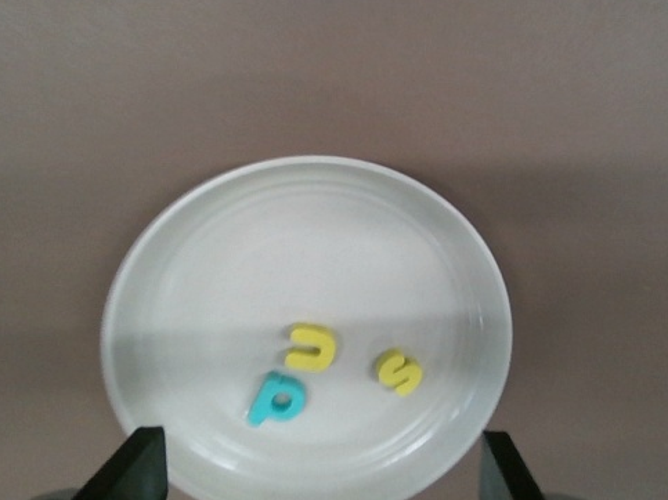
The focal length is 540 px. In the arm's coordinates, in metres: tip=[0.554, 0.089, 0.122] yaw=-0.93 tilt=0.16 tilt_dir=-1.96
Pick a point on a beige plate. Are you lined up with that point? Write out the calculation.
Beige plate: at (306, 232)
Spot straight below the gripper: (320, 307)
Offset right in the image ≈ -0.005 m
Offset up in the image ≈ 0.040 m
Image right, in the arm's axes = (cos(yaw), sin(yaw)) = (cos(-0.93), sin(-0.93)) = (0.598, -0.802)
Image up, in the arm's axes = (-sin(yaw), cos(yaw)) = (0.802, 0.598)
Move = offset right × image right + offset up × image up = -0.005 × (0.598, -0.802) + 0.040 × (0.802, 0.598) = (0.029, 0.028) m
New position = tip + move = (0.554, 0.089) + (0.029, 0.028) = (0.583, 0.117) m
Distance to move = √(0.029² + 0.028²) = 0.040 m
Lined up (within 0.02 m)? 0.040 ≥ 0.02, so no
